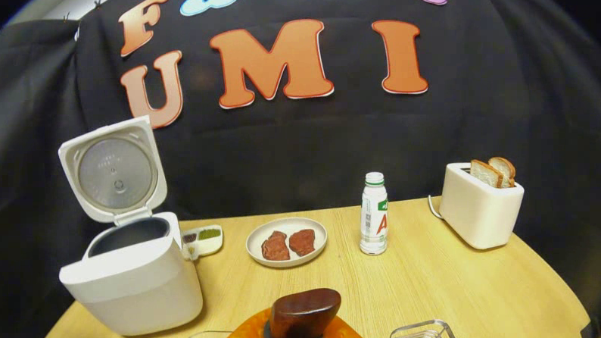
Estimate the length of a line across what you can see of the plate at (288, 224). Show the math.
True span ≈ 20.5 cm
Opposite edges: (247, 250), (326, 234)
Span in pixels = √((326 - 247)² + (250 - 234)²) = 81 px
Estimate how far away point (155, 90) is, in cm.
71.0
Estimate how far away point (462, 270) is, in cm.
37.7
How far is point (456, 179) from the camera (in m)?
0.478
